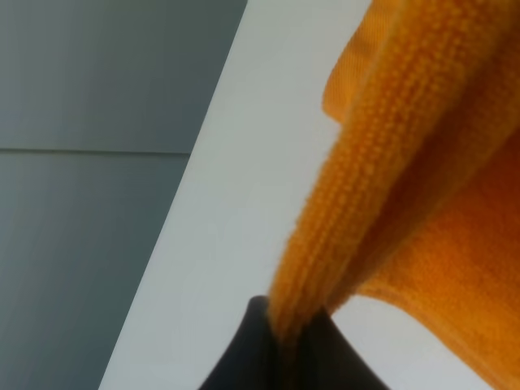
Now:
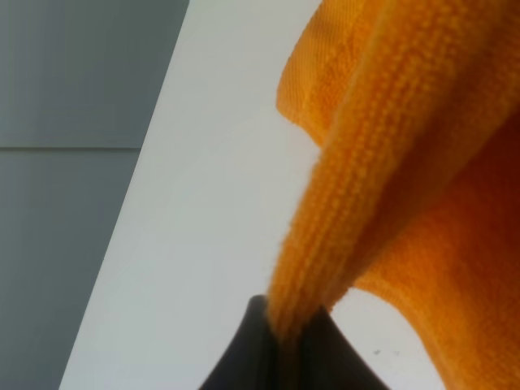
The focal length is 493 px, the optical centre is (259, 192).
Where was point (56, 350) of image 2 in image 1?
[91, 346]
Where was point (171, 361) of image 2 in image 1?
[222, 332]
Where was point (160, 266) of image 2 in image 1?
[212, 249]
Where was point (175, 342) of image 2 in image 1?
[225, 315]
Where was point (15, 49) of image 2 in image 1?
[75, 65]
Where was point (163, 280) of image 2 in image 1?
[215, 261]
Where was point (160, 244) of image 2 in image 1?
[212, 230]
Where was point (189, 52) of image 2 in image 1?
[242, 65]
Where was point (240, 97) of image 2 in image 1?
[288, 101]
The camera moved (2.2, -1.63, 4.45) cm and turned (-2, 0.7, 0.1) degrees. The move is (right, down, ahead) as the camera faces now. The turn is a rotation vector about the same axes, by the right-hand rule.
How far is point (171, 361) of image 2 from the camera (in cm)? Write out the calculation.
Same point in image 1: (222, 332)
Lens distortion: small
Corrected for the turn = (222, 332) rotated by (2, -0.7, -0.1) degrees = (217, 314)
Shift in y = 314 − 361 = -47 px
Pixels from centre = 314 − 192 = 122 px
Depth = (focal length × move down − pixels from centre × move ahead) ÷ shift = (493 × (-1.63) − 122 × 4.45) ÷ (-47) = (-803.59 − 542.9) ÷ (-47) = -1346.49 ÷ (-47) = 28.6 cm
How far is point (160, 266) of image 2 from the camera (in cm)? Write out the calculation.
Same point in image 1: (212, 249)
Lens distortion: small
Corrected for the turn = (212, 249) rotated by (2, -0.7, -0.1) degrees = (206, 232)
Shift in x = 206 − 160 = 46 px
Pixels from centre = 206 − 259 = -53 px
Depth = (focal length × move right − pixels from centre × move ahead) ÷ shift = (493 × 2.2 − (-53) × 4.45) ÷ 46 = (1084.6 − (-235.85)) ÷ 46 = 1320.45 ÷ 46 = 28.7 cm
